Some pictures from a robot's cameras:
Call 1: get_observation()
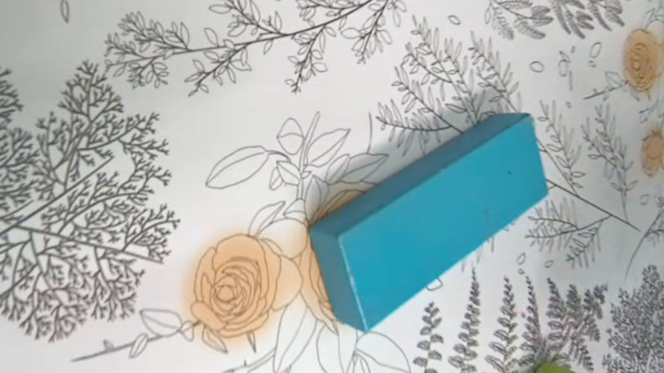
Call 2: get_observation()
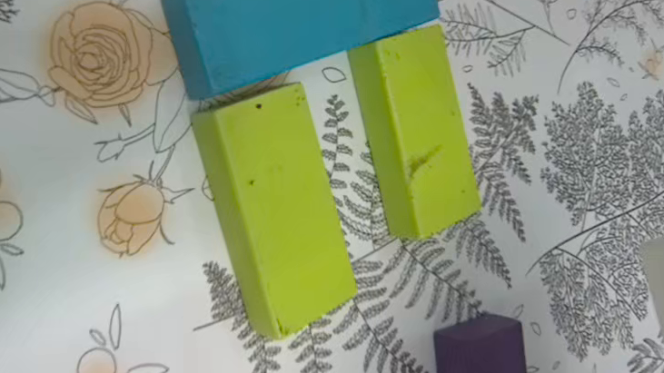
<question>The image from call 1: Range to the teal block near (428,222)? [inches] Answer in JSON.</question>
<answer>{"estimate_in": 7.2}</answer>
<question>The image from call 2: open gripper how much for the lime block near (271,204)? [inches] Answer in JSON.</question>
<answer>{"estimate_in": 1.3}</answer>
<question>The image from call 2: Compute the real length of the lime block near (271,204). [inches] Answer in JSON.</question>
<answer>{"estimate_in": 2.4}</answer>
